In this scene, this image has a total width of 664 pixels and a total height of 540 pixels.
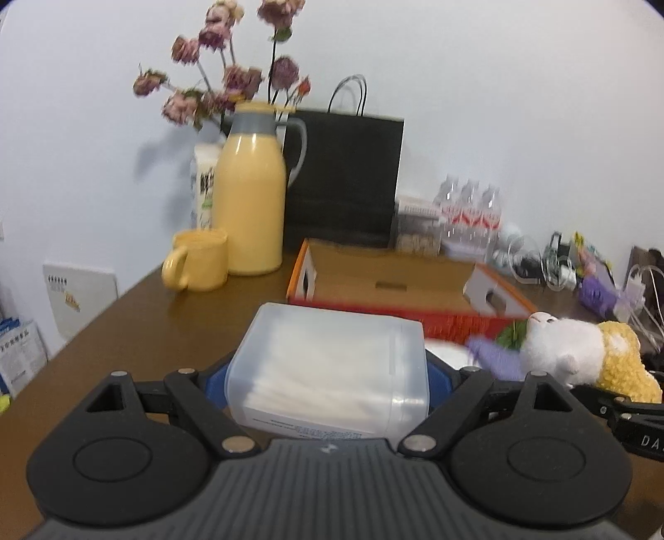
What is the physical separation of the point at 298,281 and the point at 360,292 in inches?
6.88

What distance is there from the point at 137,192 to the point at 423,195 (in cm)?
79.8

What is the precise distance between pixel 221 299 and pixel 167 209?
48.1cm

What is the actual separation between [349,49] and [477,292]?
645mm

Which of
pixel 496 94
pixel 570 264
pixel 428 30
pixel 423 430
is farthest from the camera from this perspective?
pixel 570 264

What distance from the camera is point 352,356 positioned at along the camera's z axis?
4.65 inches

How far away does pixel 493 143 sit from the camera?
2.303ft

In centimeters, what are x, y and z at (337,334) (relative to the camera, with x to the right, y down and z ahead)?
(0.3, 2.4, 12.8)

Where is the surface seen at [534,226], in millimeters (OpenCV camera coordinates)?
(618, -155, 783)

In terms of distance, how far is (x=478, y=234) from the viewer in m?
0.74

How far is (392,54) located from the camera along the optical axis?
62.5cm

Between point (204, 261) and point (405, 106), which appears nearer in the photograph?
point (204, 261)

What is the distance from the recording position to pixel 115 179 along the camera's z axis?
0.73 metres

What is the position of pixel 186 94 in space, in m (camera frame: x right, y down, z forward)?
(-0.283, -0.358, 0.482)

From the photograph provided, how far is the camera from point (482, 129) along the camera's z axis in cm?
69.1

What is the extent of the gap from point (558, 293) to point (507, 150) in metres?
0.41

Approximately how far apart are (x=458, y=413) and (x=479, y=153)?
82.6 centimetres

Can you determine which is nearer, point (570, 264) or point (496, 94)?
point (496, 94)

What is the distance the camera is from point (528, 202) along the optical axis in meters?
0.76

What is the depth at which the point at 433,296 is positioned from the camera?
0.55 metres

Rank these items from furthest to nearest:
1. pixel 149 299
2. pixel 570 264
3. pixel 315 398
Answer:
pixel 570 264, pixel 149 299, pixel 315 398

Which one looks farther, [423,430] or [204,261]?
[204,261]

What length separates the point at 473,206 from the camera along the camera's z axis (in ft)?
2.43
